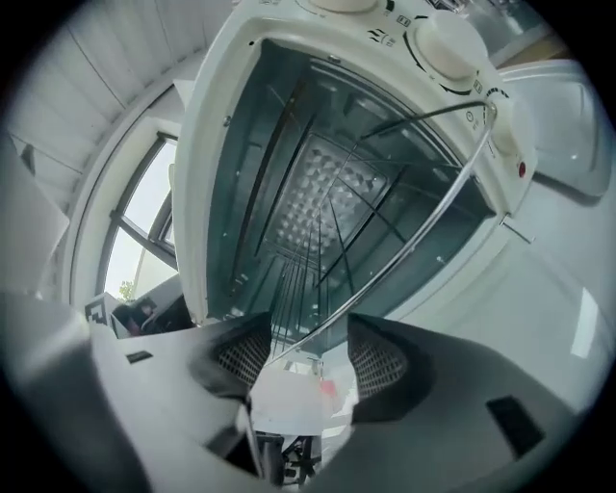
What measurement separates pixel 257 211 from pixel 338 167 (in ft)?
0.653

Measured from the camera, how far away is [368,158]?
25.6 cm

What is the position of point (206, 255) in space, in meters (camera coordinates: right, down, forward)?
(-0.095, 0.011, 0.121)

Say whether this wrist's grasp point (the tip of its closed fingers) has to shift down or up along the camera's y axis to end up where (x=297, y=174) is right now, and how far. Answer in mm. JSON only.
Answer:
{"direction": "up", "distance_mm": 199}

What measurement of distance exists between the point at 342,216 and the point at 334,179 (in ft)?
0.282

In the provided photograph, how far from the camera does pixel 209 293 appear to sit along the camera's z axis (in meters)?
0.167

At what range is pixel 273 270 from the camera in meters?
0.342

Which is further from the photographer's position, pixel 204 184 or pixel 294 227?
pixel 294 227

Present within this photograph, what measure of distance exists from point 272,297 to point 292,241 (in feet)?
0.507

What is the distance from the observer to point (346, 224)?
1.116 ft

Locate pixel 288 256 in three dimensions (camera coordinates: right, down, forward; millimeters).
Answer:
(-52, 34, 396)

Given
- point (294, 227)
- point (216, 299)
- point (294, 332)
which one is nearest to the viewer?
point (216, 299)

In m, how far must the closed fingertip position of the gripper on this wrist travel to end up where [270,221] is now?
0.274

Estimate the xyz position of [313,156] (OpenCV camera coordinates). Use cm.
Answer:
(1.2, -17.8, 26.8)

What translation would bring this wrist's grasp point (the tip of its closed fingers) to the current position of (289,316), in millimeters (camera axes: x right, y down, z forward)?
(-28, 90, 162)

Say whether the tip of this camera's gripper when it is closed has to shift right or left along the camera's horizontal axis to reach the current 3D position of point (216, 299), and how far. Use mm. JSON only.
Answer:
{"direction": "left", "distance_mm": 136}

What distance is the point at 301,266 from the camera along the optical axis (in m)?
0.398

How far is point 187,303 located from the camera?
0.155m

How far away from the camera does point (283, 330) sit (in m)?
0.239

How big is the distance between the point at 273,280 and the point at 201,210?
9.96 inches

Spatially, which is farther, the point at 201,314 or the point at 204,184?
the point at 201,314

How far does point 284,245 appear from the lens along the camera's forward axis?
385 millimetres

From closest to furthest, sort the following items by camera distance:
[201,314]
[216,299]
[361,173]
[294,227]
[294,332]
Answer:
1. [201,314]
2. [216,299]
3. [294,332]
4. [361,173]
5. [294,227]

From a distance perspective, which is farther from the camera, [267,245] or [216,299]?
[267,245]

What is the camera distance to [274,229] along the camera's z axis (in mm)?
360

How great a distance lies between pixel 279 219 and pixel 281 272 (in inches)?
5.08

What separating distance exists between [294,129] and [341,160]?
111mm
